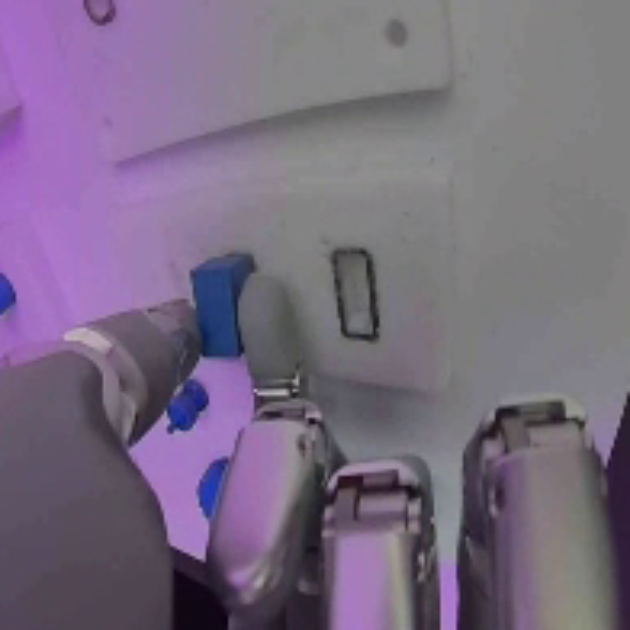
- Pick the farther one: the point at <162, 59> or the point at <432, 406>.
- Of the pair the point at <162, 59> and the point at <432, 406>, the one farther out is the point at <432, 406>.
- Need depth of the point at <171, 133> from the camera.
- The camera sees the point at <171, 133> at a depth of 12.4 cm.
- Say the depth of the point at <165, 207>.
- Looking through the camera, the point at <165, 207> is about 14.1 cm away.
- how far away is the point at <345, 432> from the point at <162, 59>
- The point at <162, 59> and the point at <345, 432> sit about 11.9 cm from each other.
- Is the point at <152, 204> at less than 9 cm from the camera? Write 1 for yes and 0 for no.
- 0
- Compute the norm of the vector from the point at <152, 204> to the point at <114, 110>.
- The point at <152, 204> and the point at <114, 110> are 2.9 cm apart.
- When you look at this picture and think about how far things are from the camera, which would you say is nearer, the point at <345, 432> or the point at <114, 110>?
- For the point at <345, 432> versus the point at <114, 110>, closer to the camera is the point at <114, 110>.
